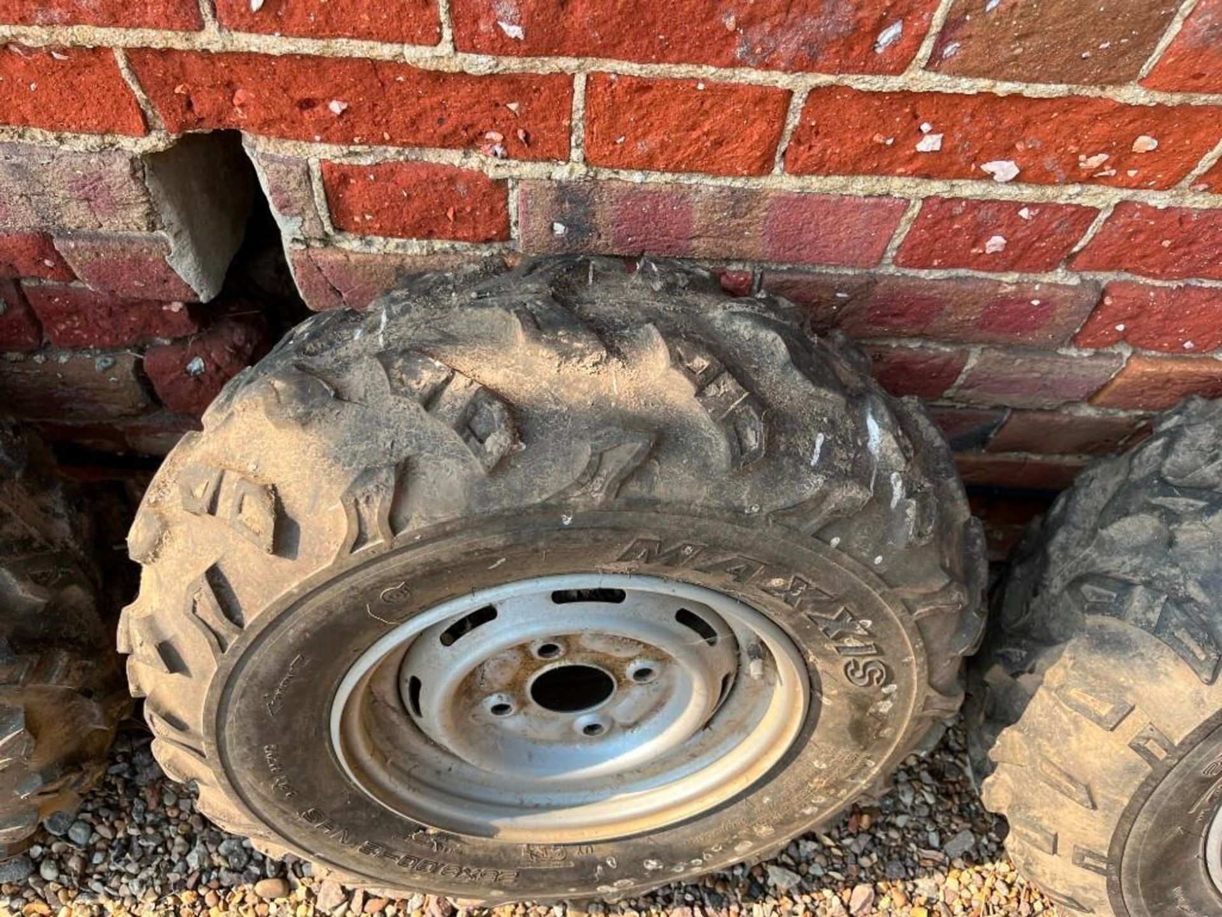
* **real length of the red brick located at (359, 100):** 23.5 cm.
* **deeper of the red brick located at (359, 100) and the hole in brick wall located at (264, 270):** The hole in brick wall.
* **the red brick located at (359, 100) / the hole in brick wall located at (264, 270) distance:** 23.1 cm.
